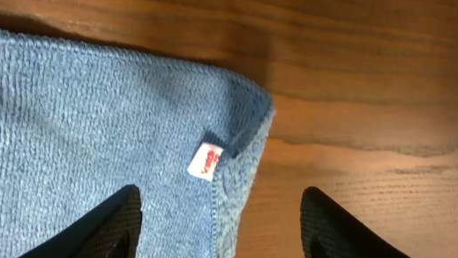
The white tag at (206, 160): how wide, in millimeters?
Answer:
13 mm
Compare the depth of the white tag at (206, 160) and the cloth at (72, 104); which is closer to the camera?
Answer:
the cloth
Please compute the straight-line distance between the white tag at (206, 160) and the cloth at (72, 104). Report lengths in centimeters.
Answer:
6.7 cm
